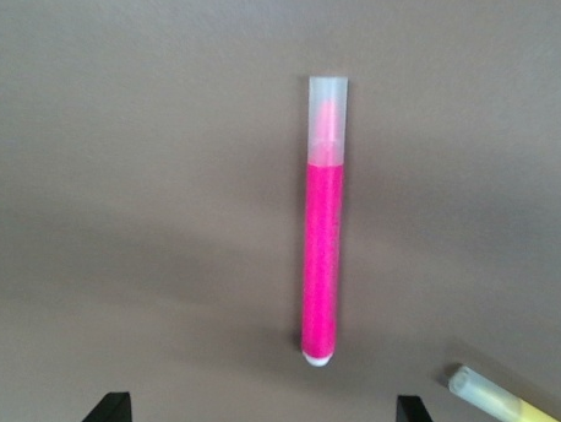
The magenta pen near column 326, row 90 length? Around 0.130 m.
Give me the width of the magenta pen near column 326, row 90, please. Around 0.015 m.
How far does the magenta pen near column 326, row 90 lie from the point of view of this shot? Around 0.187 m.
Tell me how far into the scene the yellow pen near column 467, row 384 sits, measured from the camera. Around 0.236 m.
